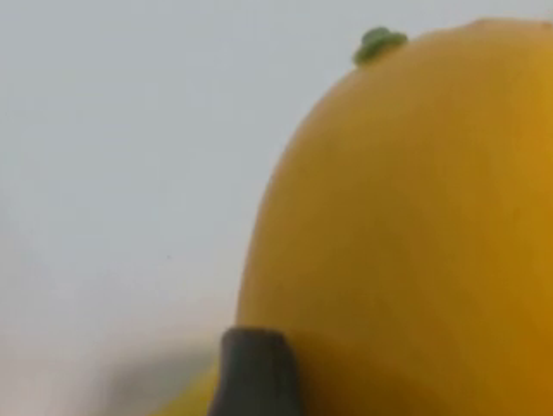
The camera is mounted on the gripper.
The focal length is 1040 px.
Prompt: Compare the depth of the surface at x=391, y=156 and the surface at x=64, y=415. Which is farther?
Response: surface at x=64, y=415

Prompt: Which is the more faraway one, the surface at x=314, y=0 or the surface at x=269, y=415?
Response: surface at x=314, y=0

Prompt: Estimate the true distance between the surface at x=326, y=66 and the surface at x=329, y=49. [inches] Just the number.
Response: 0.2

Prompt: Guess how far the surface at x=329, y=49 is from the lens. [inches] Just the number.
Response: 11.5

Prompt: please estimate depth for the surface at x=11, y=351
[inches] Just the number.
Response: 11.2

